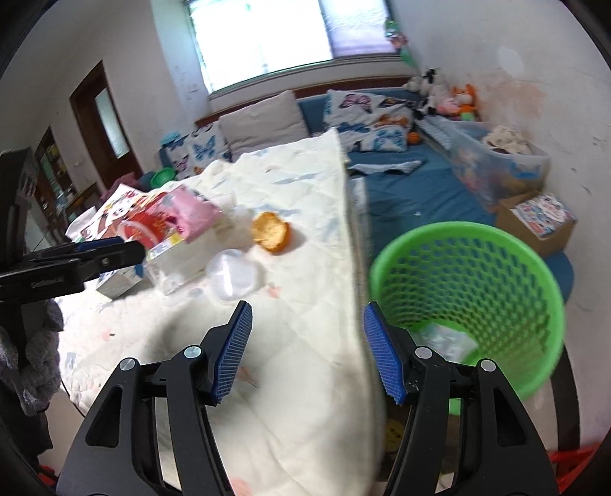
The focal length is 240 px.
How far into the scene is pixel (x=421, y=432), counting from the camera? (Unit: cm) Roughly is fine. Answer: Depth: 4 centimetres.
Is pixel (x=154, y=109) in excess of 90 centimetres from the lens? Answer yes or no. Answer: yes
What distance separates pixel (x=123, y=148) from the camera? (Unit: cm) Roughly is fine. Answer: 205 centimetres, roughly.
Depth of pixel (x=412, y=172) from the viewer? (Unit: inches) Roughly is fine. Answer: Roughly 39 inches from the viewpoint.
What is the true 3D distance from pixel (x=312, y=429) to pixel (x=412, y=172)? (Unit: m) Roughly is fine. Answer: That's roughly 1.10 metres.
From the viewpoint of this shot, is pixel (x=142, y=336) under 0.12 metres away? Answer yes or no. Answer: no
